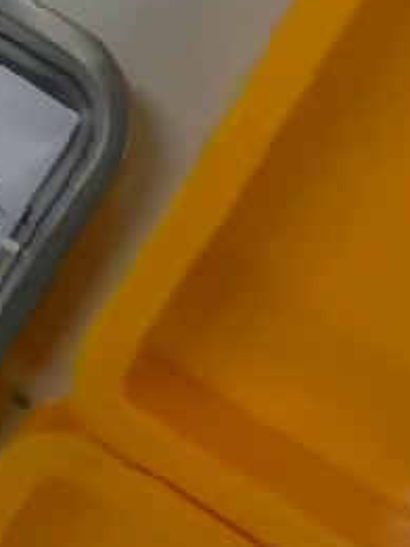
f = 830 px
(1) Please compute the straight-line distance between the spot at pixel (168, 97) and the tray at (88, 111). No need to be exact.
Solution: 32 mm
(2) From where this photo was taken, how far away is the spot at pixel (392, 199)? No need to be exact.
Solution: 327 mm
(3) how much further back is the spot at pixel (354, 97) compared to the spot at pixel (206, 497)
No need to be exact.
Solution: 50 mm
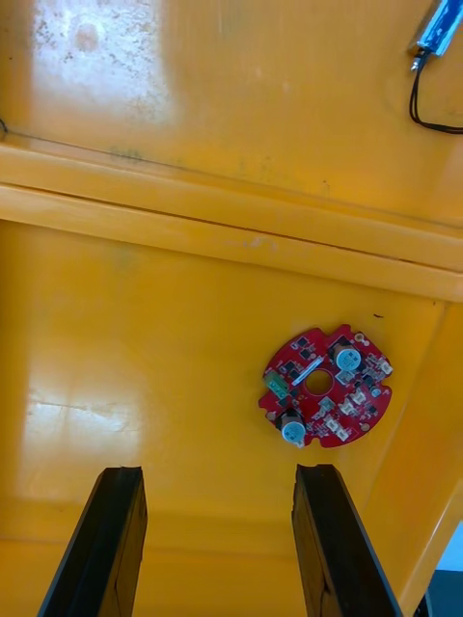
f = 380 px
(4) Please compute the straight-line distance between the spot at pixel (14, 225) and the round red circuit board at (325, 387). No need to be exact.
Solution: 233 mm
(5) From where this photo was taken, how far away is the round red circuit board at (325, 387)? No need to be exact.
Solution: 275 mm
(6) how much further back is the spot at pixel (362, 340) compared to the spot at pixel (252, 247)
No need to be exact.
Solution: 84 mm
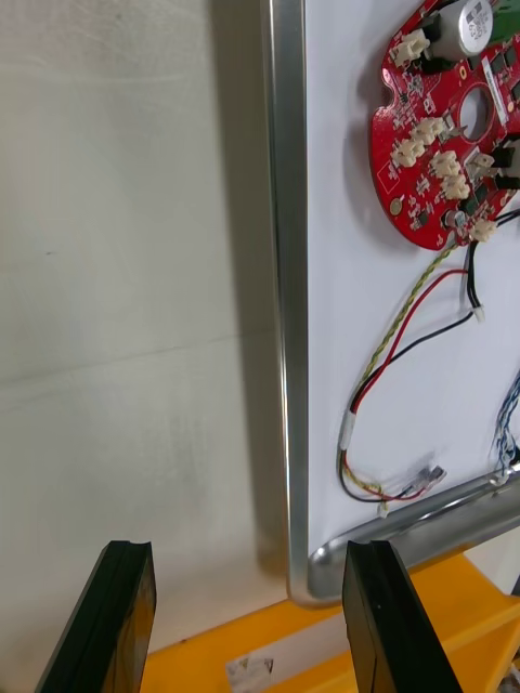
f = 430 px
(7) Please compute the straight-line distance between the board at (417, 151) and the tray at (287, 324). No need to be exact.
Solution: 75 mm
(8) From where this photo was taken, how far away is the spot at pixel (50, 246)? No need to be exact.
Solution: 139 mm
